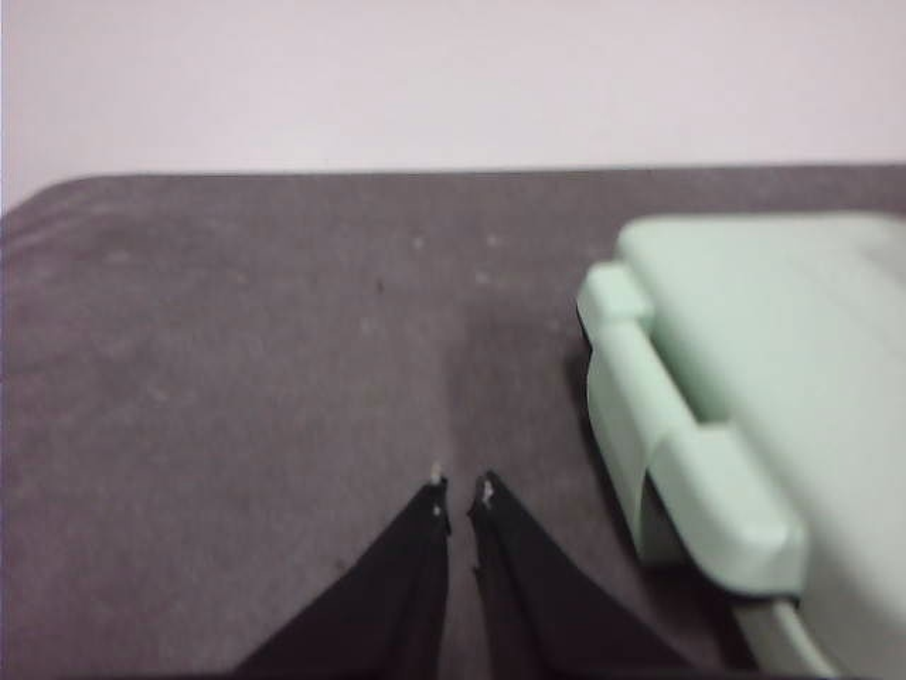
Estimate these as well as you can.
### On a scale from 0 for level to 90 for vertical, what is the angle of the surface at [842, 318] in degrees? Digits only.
1

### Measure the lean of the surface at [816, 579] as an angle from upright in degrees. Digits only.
4

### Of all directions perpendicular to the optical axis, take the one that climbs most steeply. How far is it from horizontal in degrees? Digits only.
58

